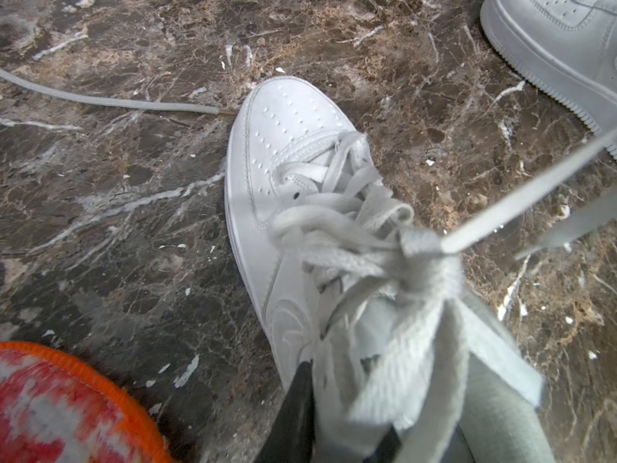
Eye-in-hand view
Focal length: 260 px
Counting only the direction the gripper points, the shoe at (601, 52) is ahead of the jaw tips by 21.7 cm.
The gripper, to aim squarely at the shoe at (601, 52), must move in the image up.
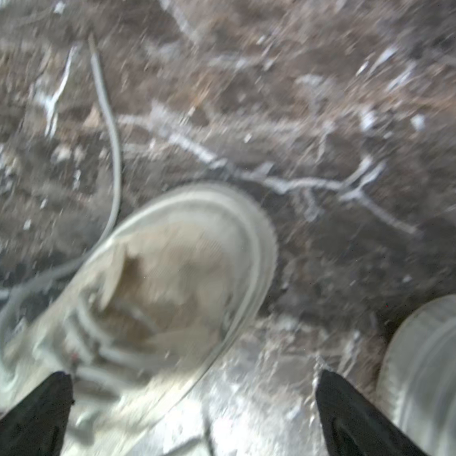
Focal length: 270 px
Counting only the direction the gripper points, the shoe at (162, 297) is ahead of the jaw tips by 4.8 cm.
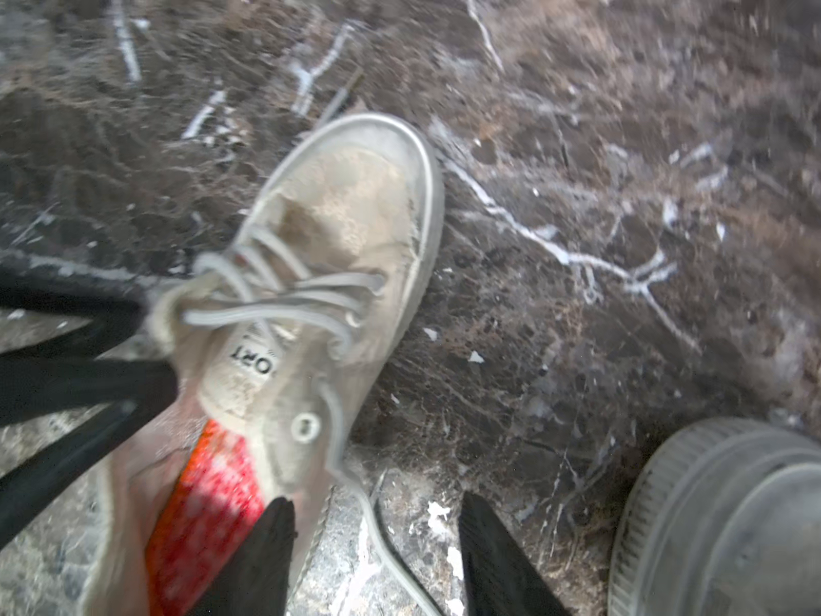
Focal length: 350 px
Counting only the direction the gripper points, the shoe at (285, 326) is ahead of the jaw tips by 4.7 cm.
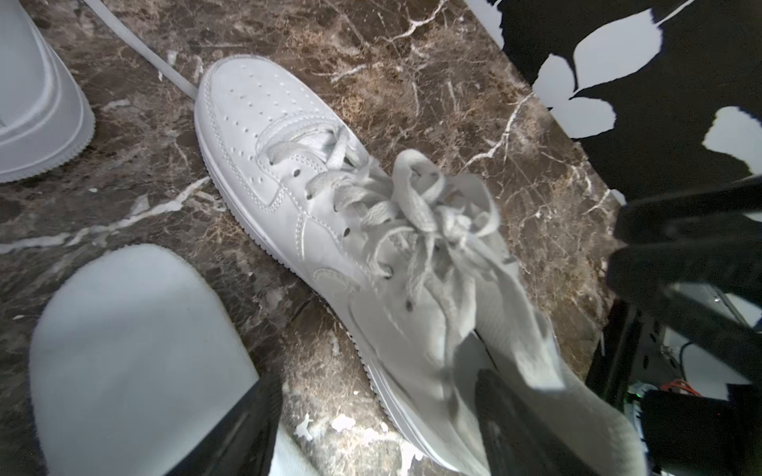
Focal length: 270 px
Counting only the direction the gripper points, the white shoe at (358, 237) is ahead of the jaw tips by 5.2 cm.
